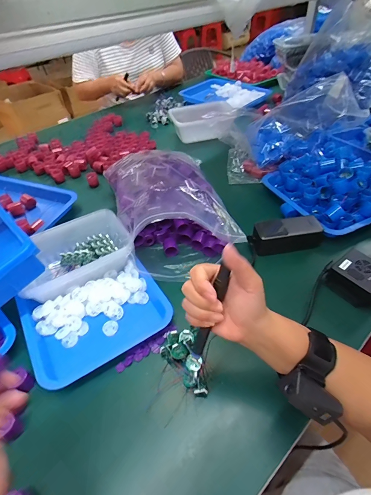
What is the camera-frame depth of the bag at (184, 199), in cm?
61.6
